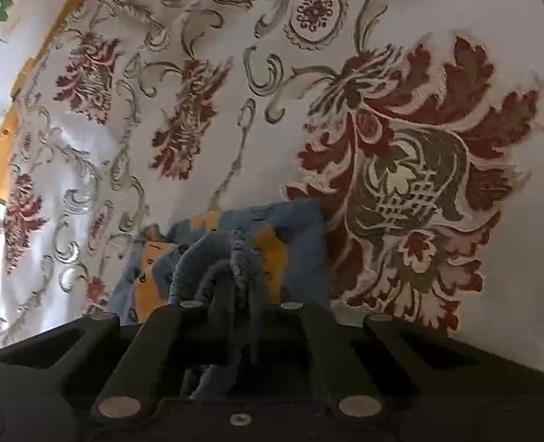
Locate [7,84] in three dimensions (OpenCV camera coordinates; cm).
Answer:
(-75.4, -38.0, 94.6)

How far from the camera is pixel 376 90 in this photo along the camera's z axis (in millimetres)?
218

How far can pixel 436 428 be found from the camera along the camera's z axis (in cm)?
5.3

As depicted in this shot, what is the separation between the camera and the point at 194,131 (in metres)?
0.431

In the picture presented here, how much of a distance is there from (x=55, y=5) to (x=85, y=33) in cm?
27.2

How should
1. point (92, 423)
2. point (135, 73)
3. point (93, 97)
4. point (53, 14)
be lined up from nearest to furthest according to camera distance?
point (92, 423) < point (135, 73) < point (93, 97) < point (53, 14)

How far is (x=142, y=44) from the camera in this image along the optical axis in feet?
1.935

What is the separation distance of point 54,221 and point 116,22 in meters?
0.363

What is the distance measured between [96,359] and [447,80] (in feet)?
0.646

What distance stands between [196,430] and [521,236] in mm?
144

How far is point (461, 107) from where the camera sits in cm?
18.5

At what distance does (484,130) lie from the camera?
175mm

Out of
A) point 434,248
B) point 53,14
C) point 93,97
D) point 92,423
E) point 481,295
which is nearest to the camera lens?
point 92,423

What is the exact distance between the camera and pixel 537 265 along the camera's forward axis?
0.134m

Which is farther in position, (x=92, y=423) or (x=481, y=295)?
(x=481, y=295)

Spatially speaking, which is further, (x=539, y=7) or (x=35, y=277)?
(x=35, y=277)

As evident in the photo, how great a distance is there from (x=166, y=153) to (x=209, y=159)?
0.371 ft

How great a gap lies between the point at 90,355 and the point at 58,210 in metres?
0.576

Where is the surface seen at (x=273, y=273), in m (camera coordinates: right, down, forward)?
(0.001, 0.031, 0.241)

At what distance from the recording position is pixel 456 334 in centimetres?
15.4

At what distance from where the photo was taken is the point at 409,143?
20.5 cm

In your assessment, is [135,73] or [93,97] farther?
[93,97]

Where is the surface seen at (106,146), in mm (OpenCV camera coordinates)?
(-261, -116, 604)
